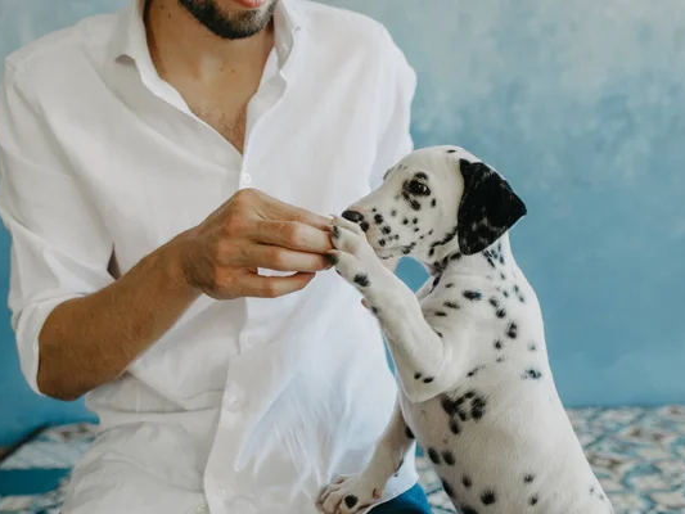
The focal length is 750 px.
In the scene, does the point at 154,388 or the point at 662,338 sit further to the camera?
the point at 662,338

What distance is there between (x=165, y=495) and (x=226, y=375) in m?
0.19

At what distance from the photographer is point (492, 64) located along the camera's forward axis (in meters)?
2.34

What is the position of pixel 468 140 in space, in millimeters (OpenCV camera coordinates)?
(398, -368, 2386)

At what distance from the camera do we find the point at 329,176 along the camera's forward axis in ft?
3.94

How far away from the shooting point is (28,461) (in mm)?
2194

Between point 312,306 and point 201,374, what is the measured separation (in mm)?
200

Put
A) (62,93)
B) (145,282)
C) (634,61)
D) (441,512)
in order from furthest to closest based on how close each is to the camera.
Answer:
(634,61) > (441,512) > (62,93) > (145,282)

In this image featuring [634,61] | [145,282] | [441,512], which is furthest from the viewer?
[634,61]

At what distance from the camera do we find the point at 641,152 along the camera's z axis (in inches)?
95.0

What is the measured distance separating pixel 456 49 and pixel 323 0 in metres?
0.44

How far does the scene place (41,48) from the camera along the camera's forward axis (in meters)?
1.20

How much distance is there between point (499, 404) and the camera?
79 cm

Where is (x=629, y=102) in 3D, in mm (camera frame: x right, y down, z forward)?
(904, -488, 2384)

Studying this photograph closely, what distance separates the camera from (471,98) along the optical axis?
2357 mm

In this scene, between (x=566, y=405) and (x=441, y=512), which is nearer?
(x=441, y=512)

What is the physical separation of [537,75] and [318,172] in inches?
54.4

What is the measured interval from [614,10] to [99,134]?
1.78 meters

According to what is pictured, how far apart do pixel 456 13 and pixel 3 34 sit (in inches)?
54.0

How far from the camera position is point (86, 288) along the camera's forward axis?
1168 millimetres

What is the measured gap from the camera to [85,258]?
3.84ft

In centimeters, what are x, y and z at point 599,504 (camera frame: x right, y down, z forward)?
(28, 27, 81)
